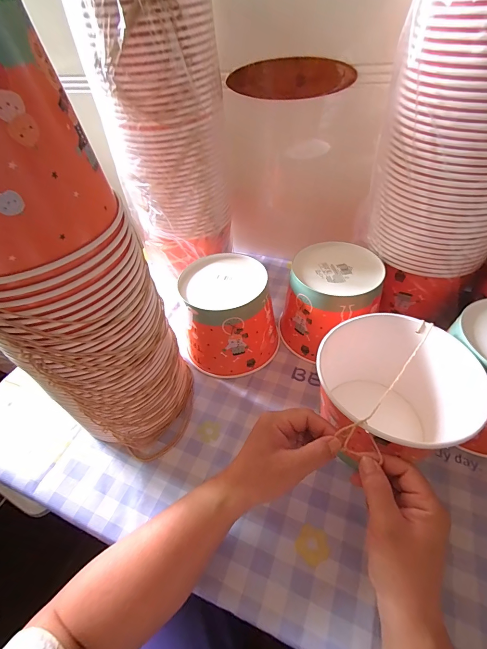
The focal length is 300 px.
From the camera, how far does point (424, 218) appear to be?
37.2cm

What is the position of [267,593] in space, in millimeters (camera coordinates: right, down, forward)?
(24, 272, 307)

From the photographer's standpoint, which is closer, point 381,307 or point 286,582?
point 286,582

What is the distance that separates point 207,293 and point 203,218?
0.149m

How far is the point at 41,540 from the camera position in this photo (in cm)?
108.7

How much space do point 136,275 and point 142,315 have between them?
0.142ft

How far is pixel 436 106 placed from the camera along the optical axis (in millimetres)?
305

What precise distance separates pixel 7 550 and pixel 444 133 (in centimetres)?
155.9

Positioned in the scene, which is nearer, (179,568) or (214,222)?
(179,568)

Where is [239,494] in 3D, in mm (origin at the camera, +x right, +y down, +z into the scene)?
(-4, 157, 280)

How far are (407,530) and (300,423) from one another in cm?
11.3

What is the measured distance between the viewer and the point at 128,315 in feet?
0.993

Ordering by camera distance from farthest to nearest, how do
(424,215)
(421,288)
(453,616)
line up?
1. (421,288)
2. (424,215)
3. (453,616)

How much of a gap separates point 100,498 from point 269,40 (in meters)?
0.923

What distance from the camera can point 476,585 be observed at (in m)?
0.301

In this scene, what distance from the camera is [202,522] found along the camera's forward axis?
0.919 ft

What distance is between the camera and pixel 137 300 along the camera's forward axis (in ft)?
1.016

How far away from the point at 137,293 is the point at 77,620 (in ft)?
0.965

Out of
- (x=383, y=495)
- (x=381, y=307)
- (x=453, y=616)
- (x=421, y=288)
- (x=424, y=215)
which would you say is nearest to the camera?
(x=383, y=495)

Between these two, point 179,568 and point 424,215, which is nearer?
point 179,568

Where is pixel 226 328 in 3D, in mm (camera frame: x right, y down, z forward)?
(-23, 6, 418)

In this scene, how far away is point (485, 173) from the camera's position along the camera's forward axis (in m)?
0.316

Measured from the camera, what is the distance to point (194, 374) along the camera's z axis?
492 mm
